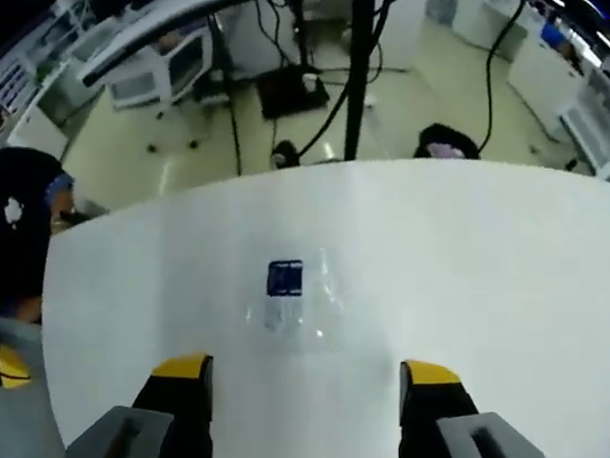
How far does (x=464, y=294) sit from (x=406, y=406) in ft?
0.320

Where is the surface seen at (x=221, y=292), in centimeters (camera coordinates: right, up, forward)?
(-5.4, -4.1, 14.5)

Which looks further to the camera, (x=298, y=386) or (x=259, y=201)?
(x=259, y=201)

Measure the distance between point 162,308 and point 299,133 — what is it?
46.03 inches

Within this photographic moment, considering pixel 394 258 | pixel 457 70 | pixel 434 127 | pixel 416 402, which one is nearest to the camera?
pixel 416 402

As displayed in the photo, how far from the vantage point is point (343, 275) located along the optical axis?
0.145 metres

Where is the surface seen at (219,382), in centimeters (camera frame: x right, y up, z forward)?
(-5.4, -9.5, 12.3)

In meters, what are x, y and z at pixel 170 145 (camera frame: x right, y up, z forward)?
(-0.797, 0.517, 1.231)

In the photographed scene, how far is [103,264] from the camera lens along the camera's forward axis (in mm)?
160

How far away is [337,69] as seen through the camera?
54.14 inches

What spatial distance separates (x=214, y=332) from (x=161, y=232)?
8.9 cm

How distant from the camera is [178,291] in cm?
14.7

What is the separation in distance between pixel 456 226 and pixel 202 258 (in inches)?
7.17

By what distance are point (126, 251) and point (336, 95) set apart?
1393 mm

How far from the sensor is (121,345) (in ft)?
0.434

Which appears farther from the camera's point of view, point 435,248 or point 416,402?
point 435,248

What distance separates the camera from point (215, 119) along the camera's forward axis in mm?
1267

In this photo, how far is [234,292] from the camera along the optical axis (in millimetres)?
145

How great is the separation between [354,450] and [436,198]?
0.605 ft

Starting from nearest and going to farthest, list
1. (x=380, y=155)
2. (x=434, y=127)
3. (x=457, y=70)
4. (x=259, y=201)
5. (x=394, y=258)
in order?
(x=394, y=258)
(x=259, y=201)
(x=434, y=127)
(x=380, y=155)
(x=457, y=70)

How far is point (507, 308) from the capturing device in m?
0.125

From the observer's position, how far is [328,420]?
0.110 metres

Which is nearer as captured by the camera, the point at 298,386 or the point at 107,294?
the point at 298,386
